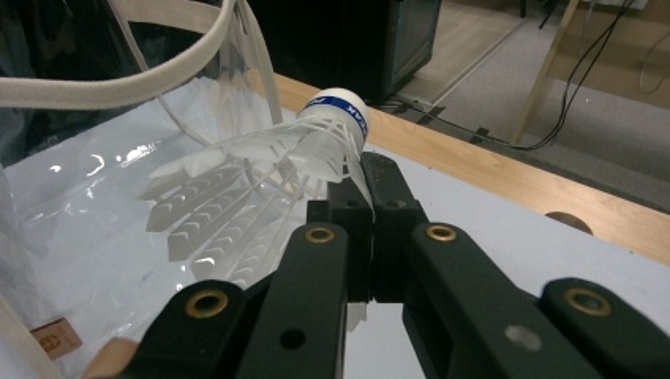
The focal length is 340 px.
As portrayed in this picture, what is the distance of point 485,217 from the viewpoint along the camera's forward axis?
0.343 metres

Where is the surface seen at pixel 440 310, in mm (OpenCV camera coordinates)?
(19, 22, 62)

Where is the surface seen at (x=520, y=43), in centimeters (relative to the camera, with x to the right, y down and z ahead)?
(130.9, -102.6, 239.7)

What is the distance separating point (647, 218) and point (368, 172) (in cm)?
41.6

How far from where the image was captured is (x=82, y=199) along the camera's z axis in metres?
0.367

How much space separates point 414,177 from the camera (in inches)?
15.08

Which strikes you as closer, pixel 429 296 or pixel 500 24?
pixel 429 296

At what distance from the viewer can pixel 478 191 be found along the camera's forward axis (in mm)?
368

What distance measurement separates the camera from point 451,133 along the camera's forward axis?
1.626m

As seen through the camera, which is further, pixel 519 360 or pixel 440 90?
pixel 440 90

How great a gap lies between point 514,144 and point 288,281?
1735 millimetres

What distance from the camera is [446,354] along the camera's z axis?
2.61 inches

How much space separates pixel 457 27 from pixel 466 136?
1.438 m

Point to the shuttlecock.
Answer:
(261, 177)

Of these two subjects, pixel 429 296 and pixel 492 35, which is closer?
pixel 429 296

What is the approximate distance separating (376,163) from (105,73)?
38.5cm

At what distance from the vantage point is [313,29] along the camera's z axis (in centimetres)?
136.7

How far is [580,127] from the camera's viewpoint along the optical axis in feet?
5.488
